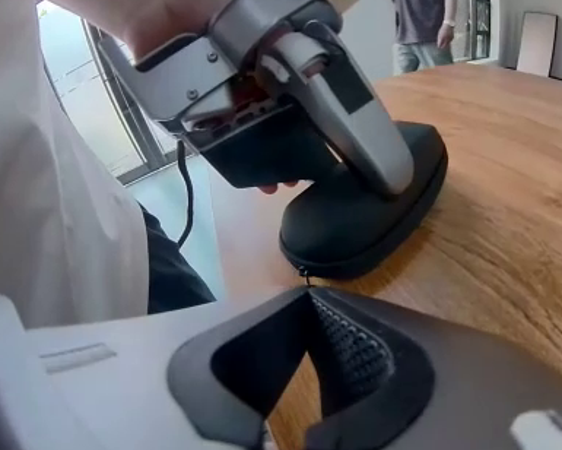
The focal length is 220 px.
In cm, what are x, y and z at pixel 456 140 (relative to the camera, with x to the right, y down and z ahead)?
(21.7, -9.7, 21.1)

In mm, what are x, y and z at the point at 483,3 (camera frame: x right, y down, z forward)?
(3630, -3837, 1714)

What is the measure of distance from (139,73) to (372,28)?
287.7 cm

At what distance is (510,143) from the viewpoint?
6.78 inches

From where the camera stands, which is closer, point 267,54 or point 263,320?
point 263,320

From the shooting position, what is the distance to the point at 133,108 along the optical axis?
75.36 inches

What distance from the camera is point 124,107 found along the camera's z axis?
187.3 centimetres

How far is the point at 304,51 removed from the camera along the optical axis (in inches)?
3.79

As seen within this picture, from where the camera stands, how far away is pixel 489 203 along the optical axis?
0.464 ft

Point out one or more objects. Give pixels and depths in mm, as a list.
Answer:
- case [351, 224]: 126 mm

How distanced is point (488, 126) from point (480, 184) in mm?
148

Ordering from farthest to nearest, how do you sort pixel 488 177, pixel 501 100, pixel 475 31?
1. pixel 475 31
2. pixel 501 100
3. pixel 488 177

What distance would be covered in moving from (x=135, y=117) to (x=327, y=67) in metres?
2.65

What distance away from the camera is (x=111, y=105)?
5.970 ft

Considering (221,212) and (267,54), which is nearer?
(267,54)

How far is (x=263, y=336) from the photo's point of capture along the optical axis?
67 mm

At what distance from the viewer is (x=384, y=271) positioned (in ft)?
0.47

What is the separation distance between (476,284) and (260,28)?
200mm
